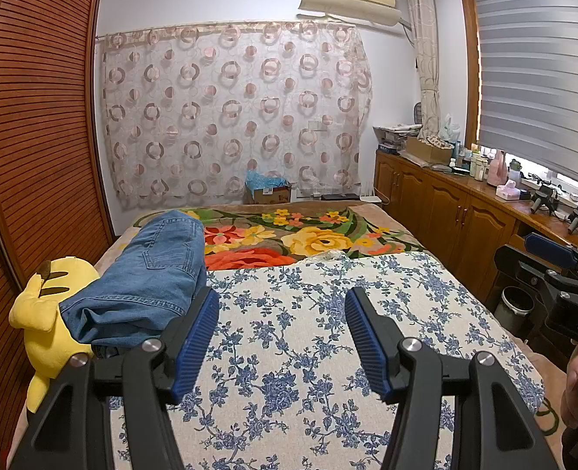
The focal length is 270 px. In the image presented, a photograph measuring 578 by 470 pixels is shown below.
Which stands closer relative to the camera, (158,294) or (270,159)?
(158,294)

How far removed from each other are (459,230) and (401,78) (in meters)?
1.549

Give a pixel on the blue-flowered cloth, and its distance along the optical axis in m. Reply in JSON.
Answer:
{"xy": [285, 369], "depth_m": 0.336}

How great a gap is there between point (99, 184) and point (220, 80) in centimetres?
126.1

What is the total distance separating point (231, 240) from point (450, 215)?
133.6 centimetres

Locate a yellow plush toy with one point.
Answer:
(45,317)

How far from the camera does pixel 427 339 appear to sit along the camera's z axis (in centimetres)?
36.7

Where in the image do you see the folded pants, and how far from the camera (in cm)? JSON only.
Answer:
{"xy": [142, 278], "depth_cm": 35.7}

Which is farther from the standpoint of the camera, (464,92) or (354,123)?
(354,123)

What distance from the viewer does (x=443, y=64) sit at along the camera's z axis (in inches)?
64.24

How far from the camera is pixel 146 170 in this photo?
1.930 m

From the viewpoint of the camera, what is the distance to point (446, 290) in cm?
47.1

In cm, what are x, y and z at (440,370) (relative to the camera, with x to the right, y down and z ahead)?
(4.5, 4.1, 6.3)

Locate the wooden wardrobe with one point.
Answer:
[34, 117]

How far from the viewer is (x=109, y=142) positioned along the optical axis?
1.742 metres

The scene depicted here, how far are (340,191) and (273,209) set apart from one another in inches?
39.12

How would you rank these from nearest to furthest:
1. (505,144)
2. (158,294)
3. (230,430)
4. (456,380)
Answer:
(456,380) → (230,430) → (158,294) → (505,144)

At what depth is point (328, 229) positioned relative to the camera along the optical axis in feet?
4.376

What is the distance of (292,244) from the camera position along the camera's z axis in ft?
3.957

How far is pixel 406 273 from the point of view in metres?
0.531

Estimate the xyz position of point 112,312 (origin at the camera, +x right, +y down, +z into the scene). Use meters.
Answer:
(-0.231, 0.105, 0.284)
